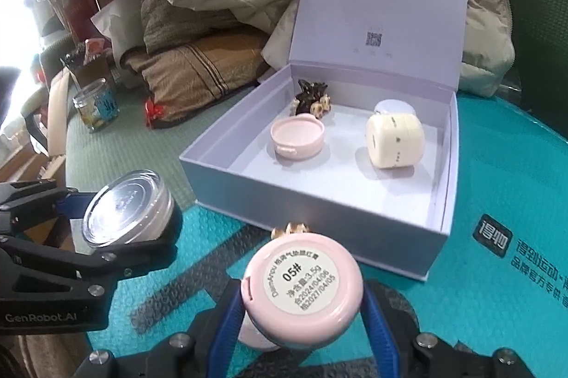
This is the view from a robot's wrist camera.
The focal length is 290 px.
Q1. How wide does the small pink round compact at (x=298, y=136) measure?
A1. Looks like 56 mm.

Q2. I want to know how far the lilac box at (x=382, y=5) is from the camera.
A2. It's roughly 276 mm from the lens.

